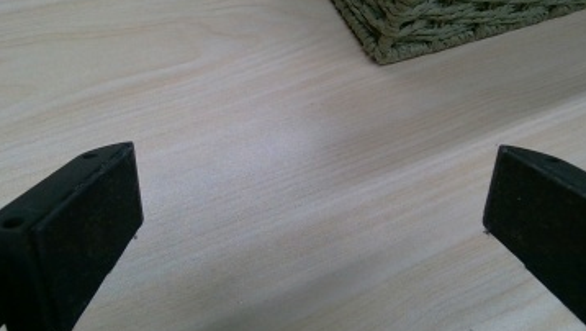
Q: How much distance separates the camera from the surface at (x=482, y=249)? I need it in inches. Number only.
A: 5.6
Q: Checking: how far is the woven basket located at (x=465, y=0) from my camera right now? I need it in inches. Number only.
A: 6.6
Q: Depth check: which is nearer the camera, the surface at (x=285, y=128) or the surface at (x=197, y=321)?
A: surface at (x=197, y=321)
Q: Would you say the surface at (x=159, y=282) sits under 10 inches away from the camera? Reply YES or NO.
A: YES
